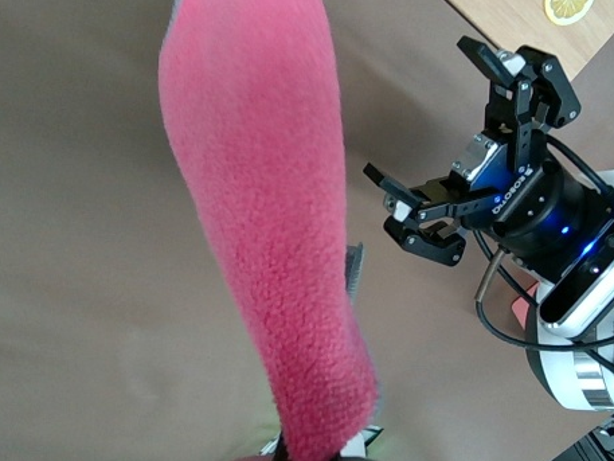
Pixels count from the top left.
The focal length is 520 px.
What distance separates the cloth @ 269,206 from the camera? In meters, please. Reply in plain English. Relative to the camera, the cloth @ 269,206 sits at a depth of 0.138 meters.
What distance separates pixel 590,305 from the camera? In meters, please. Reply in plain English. Relative to the camera, pixel 590,305 sits at a depth of 0.312 meters.
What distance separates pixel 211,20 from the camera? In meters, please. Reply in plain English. Relative to the camera, pixel 211,20 sits at a depth of 0.152 meters.
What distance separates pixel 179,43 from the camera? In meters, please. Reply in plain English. Relative to the camera, pixel 179,43 sits at a depth of 0.154 meters.
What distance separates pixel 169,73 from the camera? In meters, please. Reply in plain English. Relative to the camera, pixel 169,73 sits at a depth of 0.154 meters.
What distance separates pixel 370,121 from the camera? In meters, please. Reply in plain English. Relative to the camera, pixel 370,121 sits at a depth of 0.587 meters.
